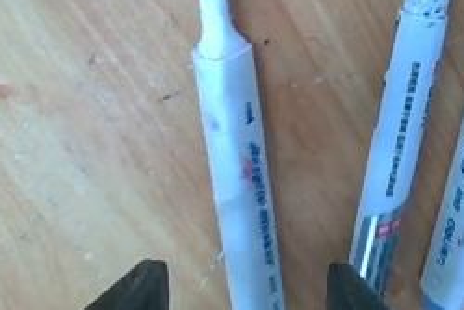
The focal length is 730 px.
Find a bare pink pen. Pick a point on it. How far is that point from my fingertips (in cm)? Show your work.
Where the fingertips would meet: pixel (245, 281), depth ≈ 14.9 cm
Bare pink pen: pixel (242, 208), depth ≈ 16.2 cm
Ahead = object depth − fingertip depth = 16.2 − 14.9 = 1.3 cm
Right of the fingertips ≈ -0.1 cm
Down from the fingertips ≈ -1.5 cm
Total distance = √(ahead² + right² + down²) = √(1.3² + (-0.1)² + (-1.5)²) = 2.0 cm
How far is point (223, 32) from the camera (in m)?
0.145
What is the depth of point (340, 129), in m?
0.162
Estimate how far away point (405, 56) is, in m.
0.144
